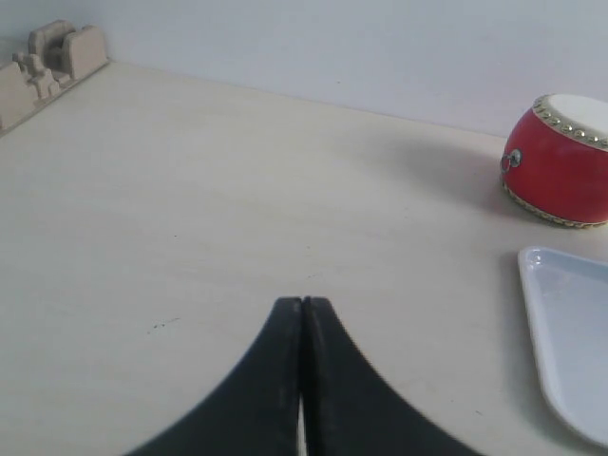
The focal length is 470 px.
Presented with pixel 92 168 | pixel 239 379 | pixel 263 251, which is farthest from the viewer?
pixel 92 168

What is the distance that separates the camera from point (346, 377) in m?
0.080

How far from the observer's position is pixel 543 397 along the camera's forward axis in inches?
12.60

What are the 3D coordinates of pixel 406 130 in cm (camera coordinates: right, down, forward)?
(14.3, -10.4, 64.3)

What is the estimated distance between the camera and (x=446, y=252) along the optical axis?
0.434m

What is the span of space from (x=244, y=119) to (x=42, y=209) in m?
0.270

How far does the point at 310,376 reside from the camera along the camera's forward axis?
0.093 m

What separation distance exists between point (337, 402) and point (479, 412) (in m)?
0.275

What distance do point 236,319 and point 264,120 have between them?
0.331m

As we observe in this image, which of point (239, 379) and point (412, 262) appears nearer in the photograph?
point (239, 379)

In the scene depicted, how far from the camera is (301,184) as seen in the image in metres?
0.492

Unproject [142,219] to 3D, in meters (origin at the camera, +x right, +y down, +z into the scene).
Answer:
(-0.139, 0.012, 0.408)

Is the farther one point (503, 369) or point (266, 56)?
point (266, 56)

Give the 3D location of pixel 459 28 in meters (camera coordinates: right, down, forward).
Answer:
(0.199, -0.226, 0.597)

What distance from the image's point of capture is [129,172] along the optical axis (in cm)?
46.4

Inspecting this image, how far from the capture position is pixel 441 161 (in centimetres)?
58.3

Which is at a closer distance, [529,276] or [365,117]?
[529,276]

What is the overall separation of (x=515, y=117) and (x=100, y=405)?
2.005ft

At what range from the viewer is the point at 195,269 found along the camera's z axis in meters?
0.369

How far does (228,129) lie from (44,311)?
12.24 inches

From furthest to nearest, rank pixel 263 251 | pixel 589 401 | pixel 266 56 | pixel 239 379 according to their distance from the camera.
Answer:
pixel 266 56 → pixel 263 251 → pixel 589 401 → pixel 239 379

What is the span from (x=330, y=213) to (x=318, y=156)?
0.112 m

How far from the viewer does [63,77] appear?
0.577 metres
